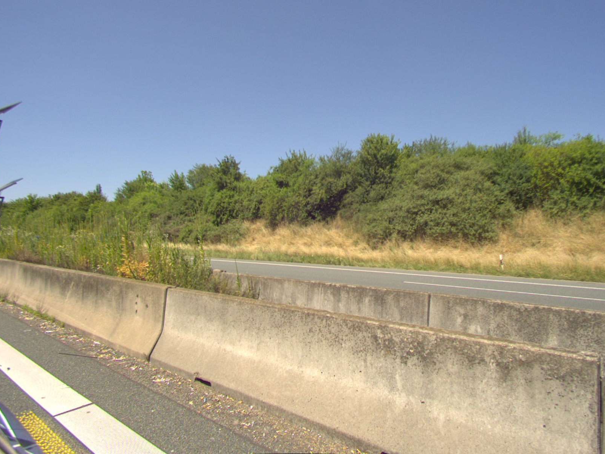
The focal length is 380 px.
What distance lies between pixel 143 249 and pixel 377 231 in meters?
22.1

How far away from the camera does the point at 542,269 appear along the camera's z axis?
17428 mm

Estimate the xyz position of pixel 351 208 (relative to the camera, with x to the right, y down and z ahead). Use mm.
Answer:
(4192, -1576, 32666)

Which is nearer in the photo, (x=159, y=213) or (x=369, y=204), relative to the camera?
(x=369, y=204)

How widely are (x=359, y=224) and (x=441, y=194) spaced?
6.90 metres

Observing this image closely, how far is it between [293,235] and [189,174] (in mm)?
26770

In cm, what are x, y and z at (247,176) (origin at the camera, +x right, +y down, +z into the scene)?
(-669, -600, 4625)

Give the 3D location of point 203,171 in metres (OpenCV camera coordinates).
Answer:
(-14.07, -7.73, 53.75)

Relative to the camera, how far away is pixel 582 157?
75.0 ft

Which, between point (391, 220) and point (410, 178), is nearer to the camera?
point (391, 220)

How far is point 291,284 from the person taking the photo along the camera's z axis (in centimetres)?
1241

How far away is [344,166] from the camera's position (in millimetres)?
33901

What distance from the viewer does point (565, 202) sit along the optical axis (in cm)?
2251

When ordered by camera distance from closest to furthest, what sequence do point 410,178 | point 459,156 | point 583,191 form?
point 583,191 < point 459,156 < point 410,178

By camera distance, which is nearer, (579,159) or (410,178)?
(579,159)

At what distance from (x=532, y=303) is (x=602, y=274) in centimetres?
941

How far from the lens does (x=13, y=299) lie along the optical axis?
296 inches

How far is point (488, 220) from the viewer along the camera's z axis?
920 inches

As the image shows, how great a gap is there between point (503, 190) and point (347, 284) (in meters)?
17.1

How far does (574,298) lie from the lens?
34.0 feet

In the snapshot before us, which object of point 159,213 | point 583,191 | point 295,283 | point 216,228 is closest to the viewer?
point 295,283

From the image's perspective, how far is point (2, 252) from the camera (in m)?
10.1

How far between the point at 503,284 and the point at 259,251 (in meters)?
20.9
